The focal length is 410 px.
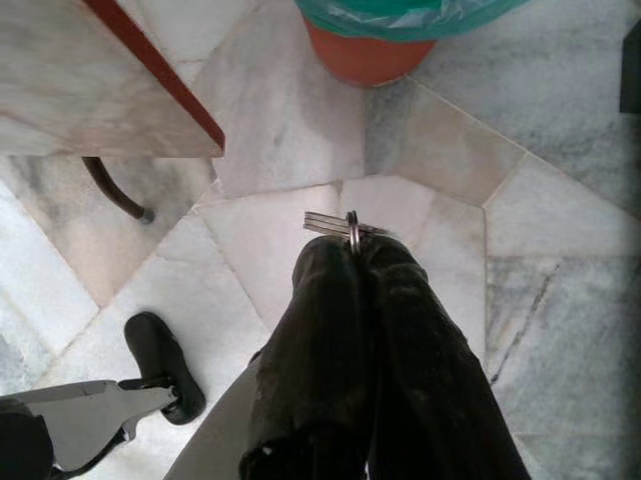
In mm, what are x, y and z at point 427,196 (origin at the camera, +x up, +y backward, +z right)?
(64, -660, 176)

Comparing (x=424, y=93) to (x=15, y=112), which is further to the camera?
(x=424, y=93)

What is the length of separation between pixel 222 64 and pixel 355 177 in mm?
289

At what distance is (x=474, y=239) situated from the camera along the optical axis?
2.162 ft

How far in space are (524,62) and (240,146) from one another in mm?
484

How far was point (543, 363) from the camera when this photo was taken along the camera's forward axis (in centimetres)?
65.8

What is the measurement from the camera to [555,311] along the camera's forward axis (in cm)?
65.7

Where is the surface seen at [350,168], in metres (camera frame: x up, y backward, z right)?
(0.110, -0.663, 0.050)

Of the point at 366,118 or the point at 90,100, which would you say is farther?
the point at 366,118

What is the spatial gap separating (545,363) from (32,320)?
86.3cm

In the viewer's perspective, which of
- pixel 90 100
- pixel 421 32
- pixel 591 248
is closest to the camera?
pixel 90 100

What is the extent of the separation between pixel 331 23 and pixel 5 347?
0.74 m

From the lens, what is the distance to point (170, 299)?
67.4cm

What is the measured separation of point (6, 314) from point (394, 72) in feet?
2.47

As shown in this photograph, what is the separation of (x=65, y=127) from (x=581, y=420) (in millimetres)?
818

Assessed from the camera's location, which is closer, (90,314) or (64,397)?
(64,397)

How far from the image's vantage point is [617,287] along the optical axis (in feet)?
2.14

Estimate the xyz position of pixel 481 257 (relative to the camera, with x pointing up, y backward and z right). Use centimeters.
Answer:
(-3.7, -65.9, 26.5)

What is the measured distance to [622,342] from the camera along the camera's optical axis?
2.143 ft

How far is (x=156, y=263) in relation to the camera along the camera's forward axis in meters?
0.68

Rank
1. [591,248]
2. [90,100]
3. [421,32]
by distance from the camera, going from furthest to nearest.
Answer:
1. [591,248]
2. [421,32]
3. [90,100]

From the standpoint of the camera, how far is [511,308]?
0.66 meters

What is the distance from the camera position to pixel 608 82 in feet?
2.13
